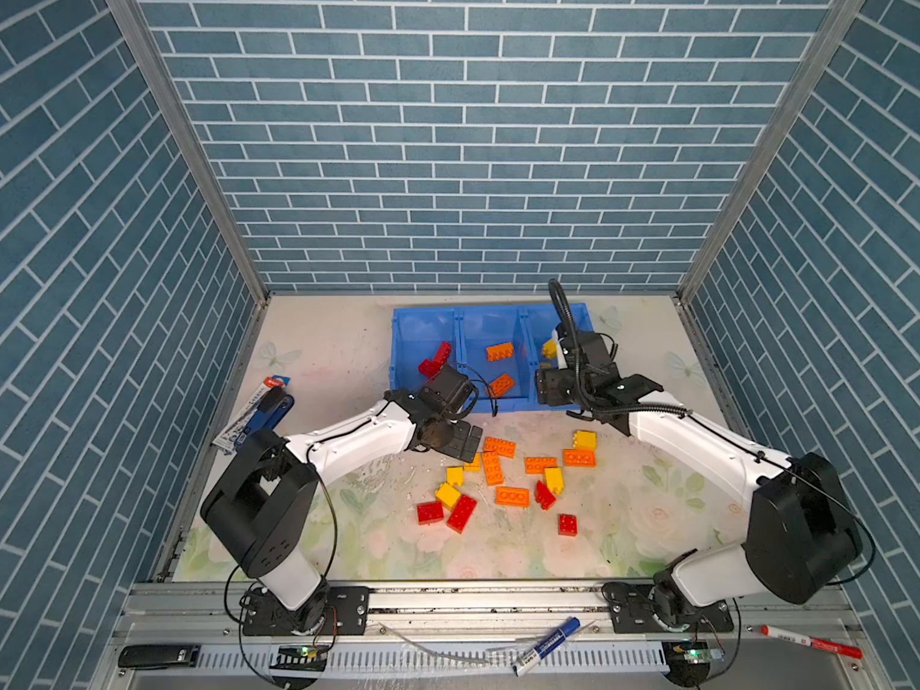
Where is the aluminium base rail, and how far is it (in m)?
(426, 636), 0.741 m
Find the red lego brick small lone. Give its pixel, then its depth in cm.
(566, 525), 83.6 cm
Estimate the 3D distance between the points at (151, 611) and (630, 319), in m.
1.214
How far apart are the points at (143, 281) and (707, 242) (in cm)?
125.7
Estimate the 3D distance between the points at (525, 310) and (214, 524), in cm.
76.6
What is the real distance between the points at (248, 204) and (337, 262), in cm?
25.2
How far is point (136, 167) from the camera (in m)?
0.805
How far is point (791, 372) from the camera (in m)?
0.892
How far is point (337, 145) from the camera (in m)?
0.953
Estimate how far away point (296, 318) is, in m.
1.204
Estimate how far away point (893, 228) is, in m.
0.682
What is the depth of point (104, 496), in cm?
71.7
